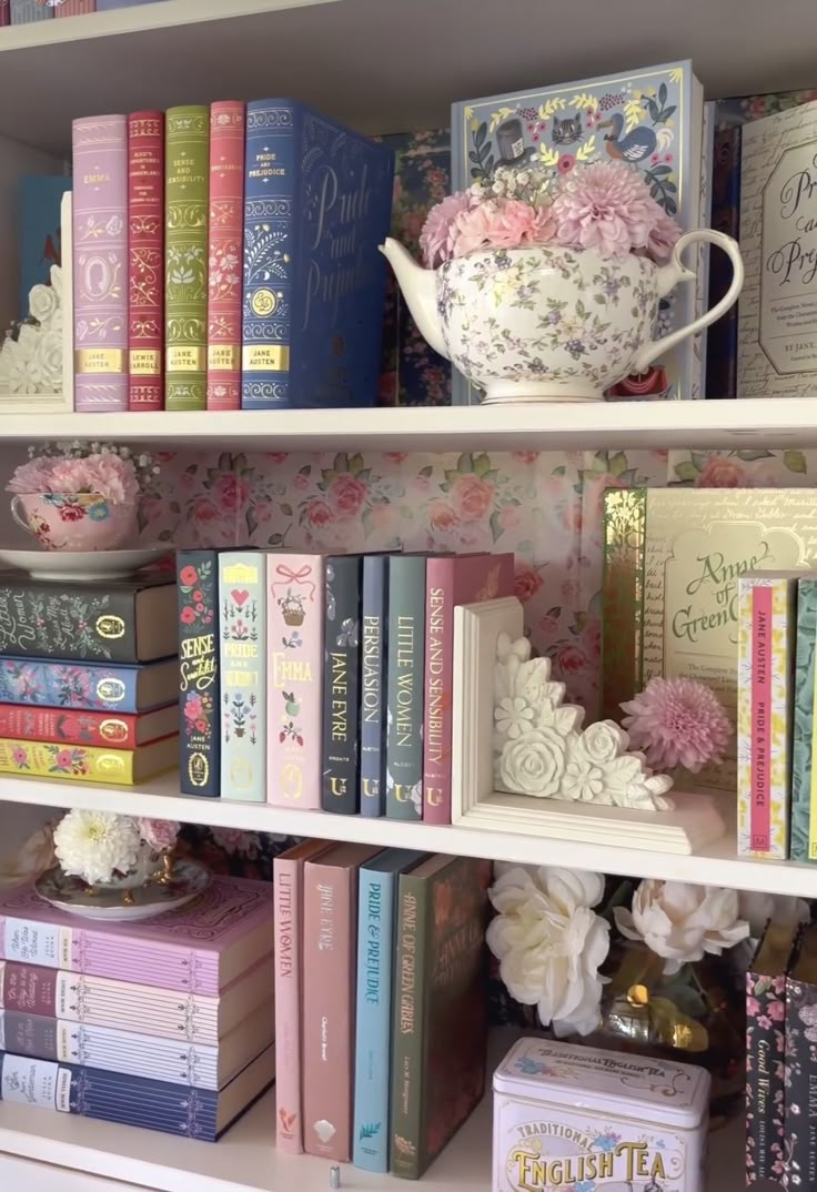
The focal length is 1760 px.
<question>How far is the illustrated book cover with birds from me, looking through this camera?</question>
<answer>Around 117 cm.</answer>
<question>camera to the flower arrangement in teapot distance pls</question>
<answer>Roughly 108 cm from the viewpoint.</answer>
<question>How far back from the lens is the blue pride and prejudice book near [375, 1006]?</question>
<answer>The camera is 122 cm from the blue pride and prejudice book near [375, 1006].</answer>
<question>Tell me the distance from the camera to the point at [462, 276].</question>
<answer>Its depth is about 110 cm.</answer>
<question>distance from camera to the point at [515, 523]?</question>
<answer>The camera is 137 cm from the point at [515, 523].</answer>
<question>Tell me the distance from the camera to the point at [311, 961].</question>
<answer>Approximately 123 cm.</answer>
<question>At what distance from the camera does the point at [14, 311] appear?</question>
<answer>Depth: 139 cm.</answer>
